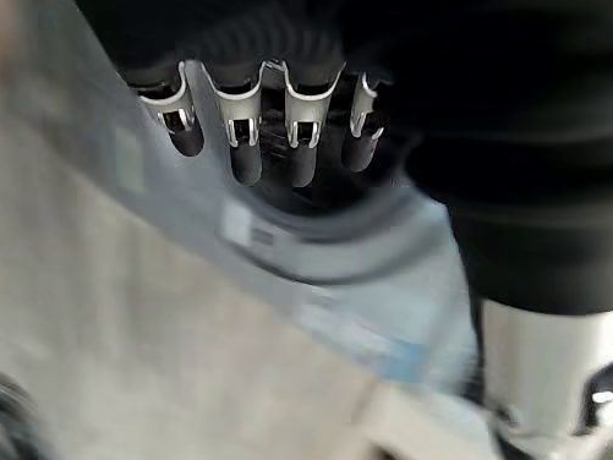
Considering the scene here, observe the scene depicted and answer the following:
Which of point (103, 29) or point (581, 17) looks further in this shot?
point (103, 29)

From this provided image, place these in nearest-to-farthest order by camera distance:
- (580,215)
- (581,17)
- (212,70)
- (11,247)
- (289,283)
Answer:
(581,17) < (580,215) < (212,70) < (289,283) < (11,247)

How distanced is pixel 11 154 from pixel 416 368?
27.42 inches

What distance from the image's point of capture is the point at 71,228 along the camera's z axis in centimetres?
75.0

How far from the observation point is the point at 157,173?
1.915 feet

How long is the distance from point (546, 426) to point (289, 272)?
36.0 cm

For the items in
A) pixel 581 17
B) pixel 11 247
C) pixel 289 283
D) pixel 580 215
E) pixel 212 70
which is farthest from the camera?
pixel 11 247

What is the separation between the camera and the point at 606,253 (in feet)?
0.260

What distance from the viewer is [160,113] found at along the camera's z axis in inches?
5.74

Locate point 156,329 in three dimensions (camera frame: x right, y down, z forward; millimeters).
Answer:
(-432, 287, 1051)

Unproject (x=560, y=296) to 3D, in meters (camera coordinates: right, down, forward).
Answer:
(0.063, 0.017, 0.099)

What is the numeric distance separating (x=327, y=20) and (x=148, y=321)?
1.089m

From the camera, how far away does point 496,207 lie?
0.071m

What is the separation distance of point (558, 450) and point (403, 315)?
9.76 inches

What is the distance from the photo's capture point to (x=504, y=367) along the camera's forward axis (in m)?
0.163

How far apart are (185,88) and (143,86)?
44mm

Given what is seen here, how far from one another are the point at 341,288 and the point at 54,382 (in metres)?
0.806

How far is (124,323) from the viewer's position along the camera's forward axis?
0.949 m

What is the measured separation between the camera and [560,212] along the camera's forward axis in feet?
0.230

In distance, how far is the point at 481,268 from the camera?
0.358 ft

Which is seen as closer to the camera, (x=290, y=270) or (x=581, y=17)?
(x=581, y=17)

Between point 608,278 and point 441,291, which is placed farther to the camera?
point 441,291

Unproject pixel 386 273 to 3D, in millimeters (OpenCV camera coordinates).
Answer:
(85, 48, 416)
